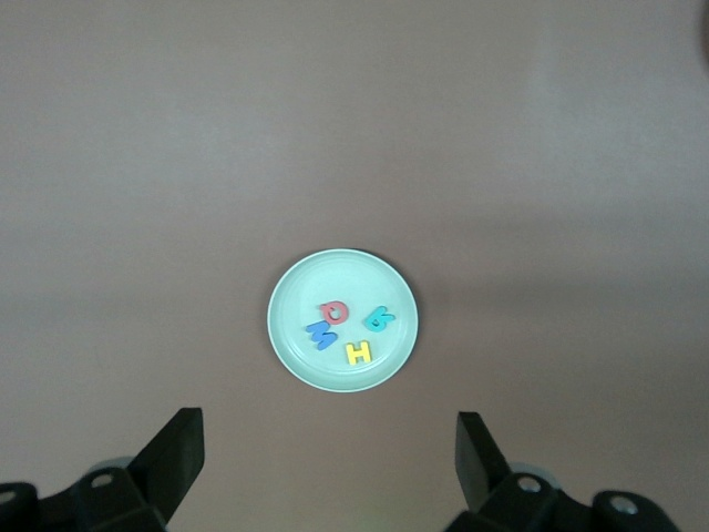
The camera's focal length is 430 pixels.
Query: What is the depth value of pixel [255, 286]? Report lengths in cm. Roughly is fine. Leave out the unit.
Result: 59
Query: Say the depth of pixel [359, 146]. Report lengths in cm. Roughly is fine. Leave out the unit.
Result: 55
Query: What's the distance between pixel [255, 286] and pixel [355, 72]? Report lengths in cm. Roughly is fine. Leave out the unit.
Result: 31
